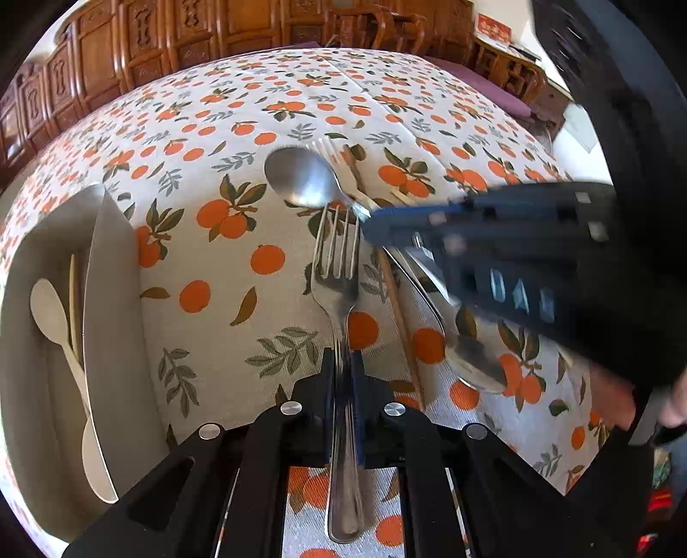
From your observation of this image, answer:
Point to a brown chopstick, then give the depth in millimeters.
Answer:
[399, 318], 145 millimeters

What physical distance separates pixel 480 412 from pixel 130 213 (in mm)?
291

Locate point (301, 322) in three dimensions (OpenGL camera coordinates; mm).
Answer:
(-22, -16, -138)

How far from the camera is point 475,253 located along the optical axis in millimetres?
65

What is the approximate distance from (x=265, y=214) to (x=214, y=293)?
0.211ft

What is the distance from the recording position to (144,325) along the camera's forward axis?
0.411 ft

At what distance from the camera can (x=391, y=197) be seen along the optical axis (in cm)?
18.6

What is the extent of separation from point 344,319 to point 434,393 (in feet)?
0.21

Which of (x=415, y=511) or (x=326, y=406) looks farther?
(x=326, y=406)

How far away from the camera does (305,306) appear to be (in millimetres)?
142

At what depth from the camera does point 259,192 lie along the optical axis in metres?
0.18

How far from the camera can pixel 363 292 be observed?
150 mm

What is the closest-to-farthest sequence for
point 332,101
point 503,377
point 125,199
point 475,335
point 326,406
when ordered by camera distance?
point 326,406 → point 503,377 → point 475,335 → point 125,199 → point 332,101

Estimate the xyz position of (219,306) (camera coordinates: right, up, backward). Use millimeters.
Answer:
(-70, -8, -137)

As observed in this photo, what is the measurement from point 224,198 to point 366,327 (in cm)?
13.6

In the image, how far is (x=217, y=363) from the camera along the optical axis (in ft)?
0.40

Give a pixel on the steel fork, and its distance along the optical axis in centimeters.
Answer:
(335, 275), 15.2 centimeters

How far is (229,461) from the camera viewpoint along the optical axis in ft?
0.21

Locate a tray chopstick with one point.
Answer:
(71, 292)

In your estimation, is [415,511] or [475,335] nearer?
[415,511]
